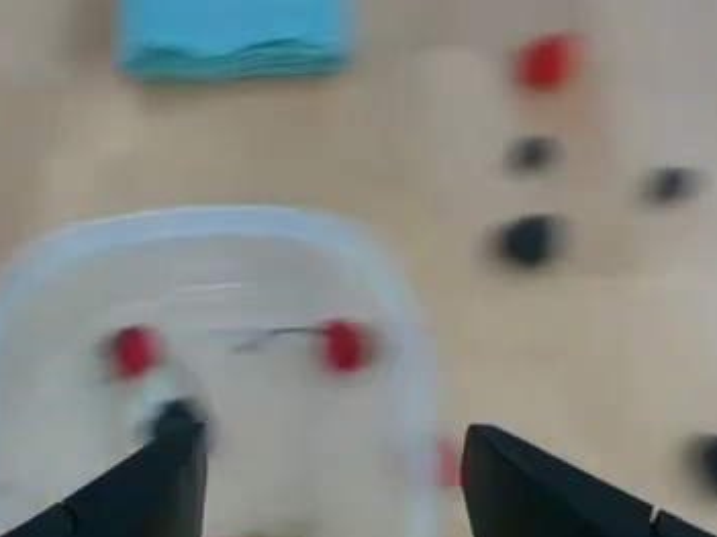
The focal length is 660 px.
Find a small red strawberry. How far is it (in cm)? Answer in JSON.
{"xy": [135, 344], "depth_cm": 26.4}
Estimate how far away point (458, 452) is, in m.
0.261
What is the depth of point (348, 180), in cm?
31.1
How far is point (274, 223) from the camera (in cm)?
25.9
